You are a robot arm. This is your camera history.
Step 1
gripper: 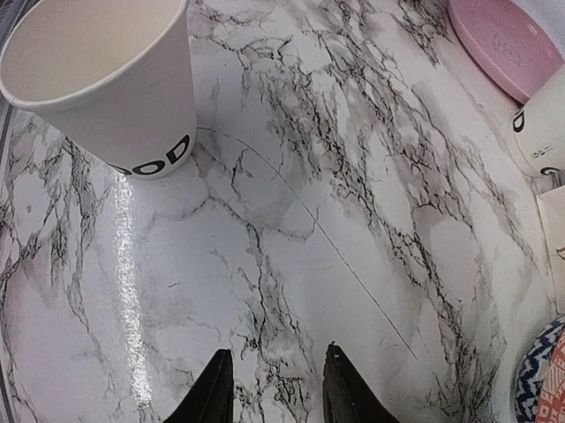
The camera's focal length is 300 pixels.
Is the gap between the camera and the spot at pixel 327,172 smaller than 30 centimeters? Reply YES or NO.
YES
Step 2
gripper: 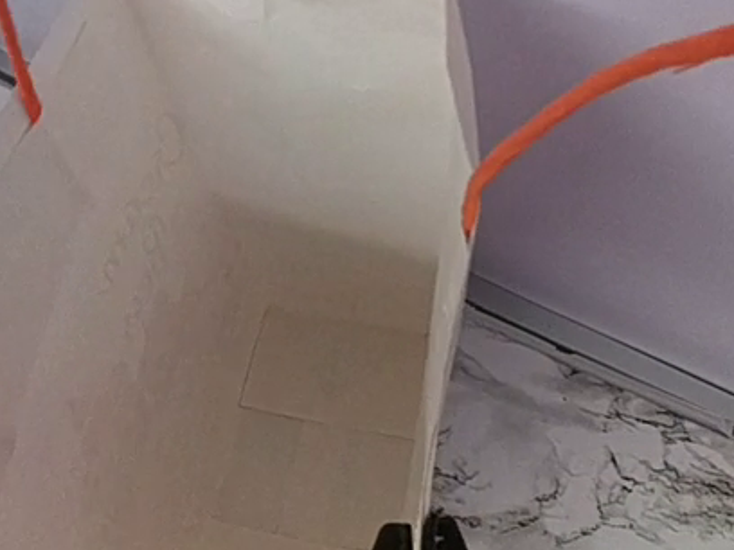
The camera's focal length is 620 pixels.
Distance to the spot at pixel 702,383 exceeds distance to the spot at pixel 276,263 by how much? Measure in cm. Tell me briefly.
The spot at pixel 702,383 sits 6.3 centimeters further back.
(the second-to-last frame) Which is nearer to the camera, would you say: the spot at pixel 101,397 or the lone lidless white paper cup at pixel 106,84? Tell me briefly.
The lone lidless white paper cup at pixel 106,84, I think.
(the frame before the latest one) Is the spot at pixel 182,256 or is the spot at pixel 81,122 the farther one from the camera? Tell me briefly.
The farther one is the spot at pixel 182,256.
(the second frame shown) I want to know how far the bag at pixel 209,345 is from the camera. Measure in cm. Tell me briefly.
Depth: 30.4 centimeters.
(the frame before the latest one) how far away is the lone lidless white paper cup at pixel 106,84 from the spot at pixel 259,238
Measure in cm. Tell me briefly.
Estimated: 12.4 centimeters.
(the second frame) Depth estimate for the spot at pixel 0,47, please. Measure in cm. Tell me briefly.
Looks like 50.7 centimeters.
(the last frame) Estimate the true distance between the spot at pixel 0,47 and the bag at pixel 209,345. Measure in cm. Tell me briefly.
approx 42.9 centimeters
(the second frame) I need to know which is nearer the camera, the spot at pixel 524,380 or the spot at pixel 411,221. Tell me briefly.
The spot at pixel 411,221 is in front.
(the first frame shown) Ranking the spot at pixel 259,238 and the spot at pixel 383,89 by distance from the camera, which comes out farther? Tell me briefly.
Probably the spot at pixel 383,89.
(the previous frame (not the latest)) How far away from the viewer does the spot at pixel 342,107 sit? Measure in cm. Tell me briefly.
About 21.0 centimeters.
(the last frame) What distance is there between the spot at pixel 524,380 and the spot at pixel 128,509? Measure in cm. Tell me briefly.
Just about 25.2 centimeters.
